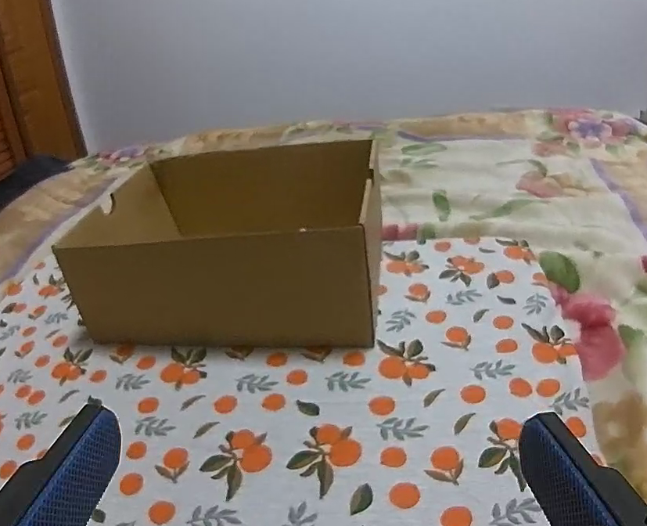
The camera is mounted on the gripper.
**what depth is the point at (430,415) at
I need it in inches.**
approx. 14.0 in

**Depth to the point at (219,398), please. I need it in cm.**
approx. 40.0 cm

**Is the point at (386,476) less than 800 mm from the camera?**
yep

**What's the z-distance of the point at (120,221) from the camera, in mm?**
approx. 540 mm

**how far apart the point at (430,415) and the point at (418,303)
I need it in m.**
approx. 0.150 m

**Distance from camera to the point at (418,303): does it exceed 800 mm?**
nope

